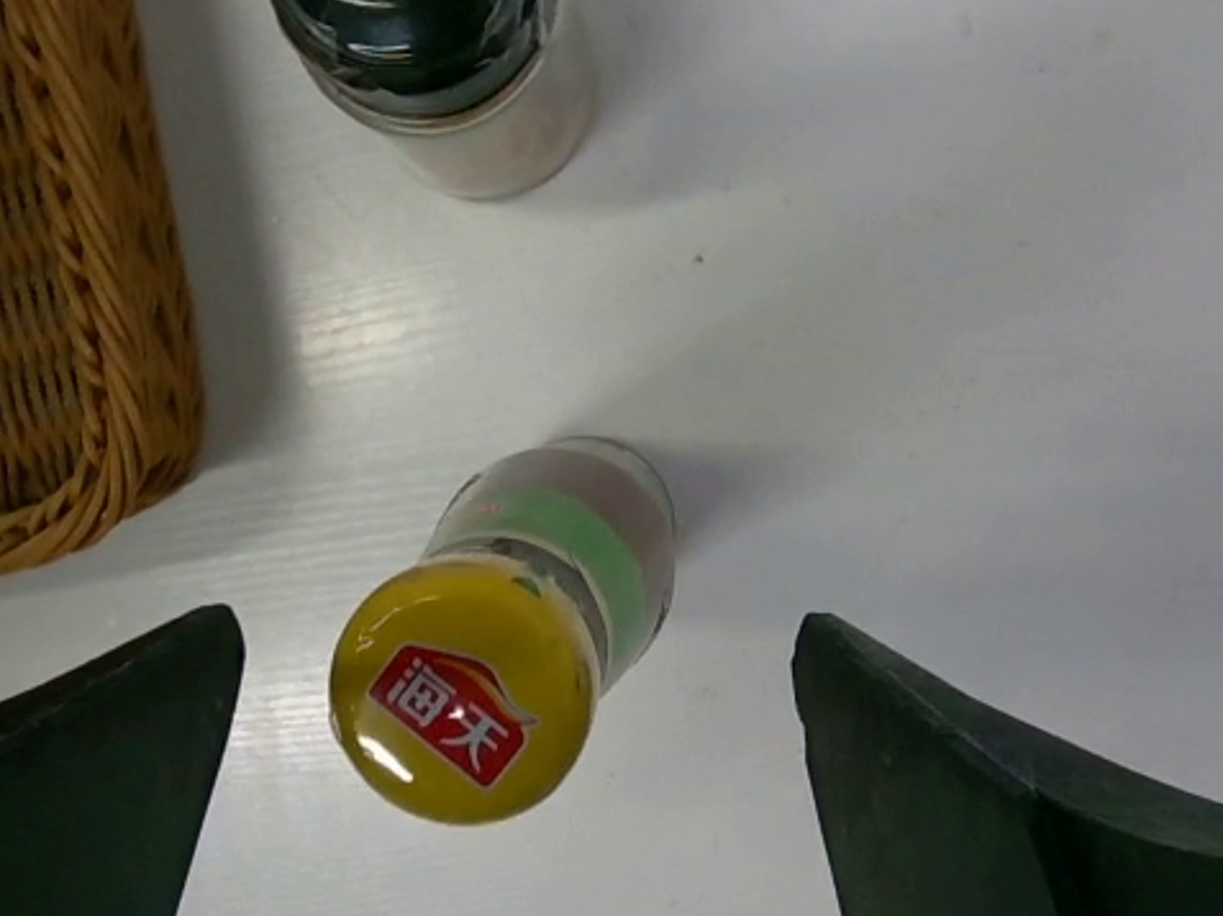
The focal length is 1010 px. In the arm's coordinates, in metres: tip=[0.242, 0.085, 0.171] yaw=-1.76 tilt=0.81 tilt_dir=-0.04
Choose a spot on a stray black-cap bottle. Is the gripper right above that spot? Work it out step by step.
Stray black-cap bottle: at (429, 16)
Spot straight below the gripper: (512, 635)
Gap right in the picture ≈ -0.025 m
Gap up in the picture ≈ 0.108 m
Picture right, in the arm's axes = (cos(yaw), sin(yaw)) = (cos(-1.76), sin(-1.76)) = (-0.188, -0.982)
Picture up, in the arm's axes = (-sin(yaw), cos(yaw)) = (0.982, -0.188)
Move = gap right * picture right + gap up * picture up = -0.025 * (-0.188, -0.982) + 0.108 * (0.982, -0.188) = (0.111, 0.004) m
Target = tip + move = (0.242, 0.085) + (0.111, 0.004) = (0.353, 0.089) m
Distance to move = sqrt(0.111^2 + 0.004^2) = 0.111 m
Lined up (within 0.02 m)? 0.111 >= 0.02, so no
